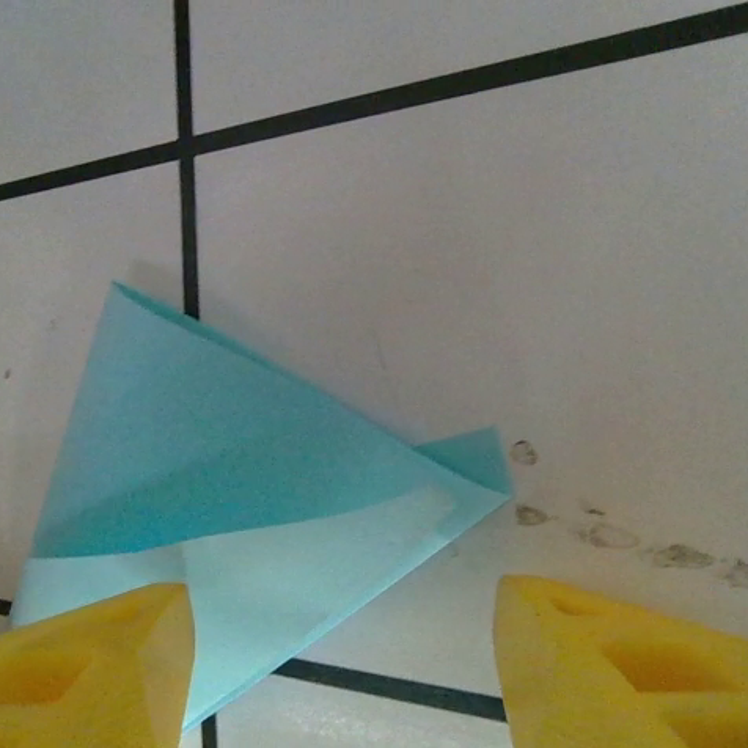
(1) Estimate how far the paper near column 209, row 472 sits to the left or right of the gripper tips. Tell me briefly.
Solution: Approximately 2.5 cm left.
(2) How far ahead, along the approach direction, is the paper near column 209, row 472 from the gripper fingers? Tell me briefly.
Solution: Around 3.2 cm to go.
